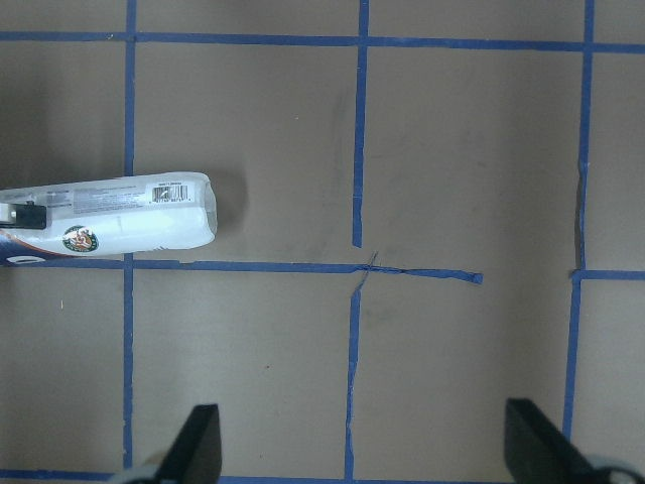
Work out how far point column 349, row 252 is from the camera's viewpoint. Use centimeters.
49.6 cm

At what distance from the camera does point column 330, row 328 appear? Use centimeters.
50.0 cm

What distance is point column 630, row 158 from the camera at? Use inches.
19.3 in

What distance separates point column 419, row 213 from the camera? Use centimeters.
49.5 cm

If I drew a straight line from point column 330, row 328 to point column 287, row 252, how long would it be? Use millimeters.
92 mm

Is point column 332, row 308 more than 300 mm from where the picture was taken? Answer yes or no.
yes

